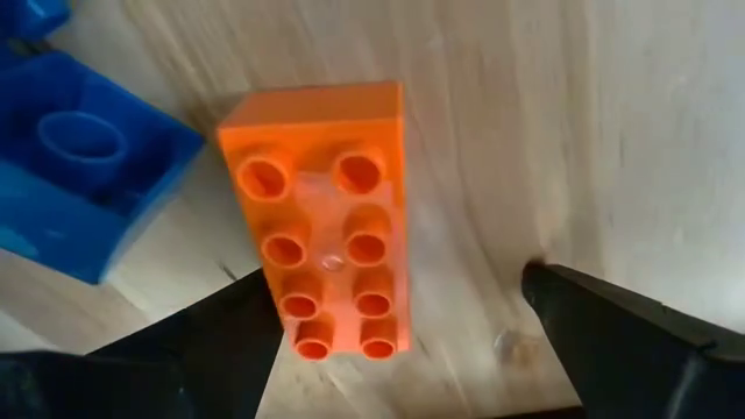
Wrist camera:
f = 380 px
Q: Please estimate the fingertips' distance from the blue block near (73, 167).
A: 82 millimetres
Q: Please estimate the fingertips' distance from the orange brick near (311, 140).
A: 57 millimetres
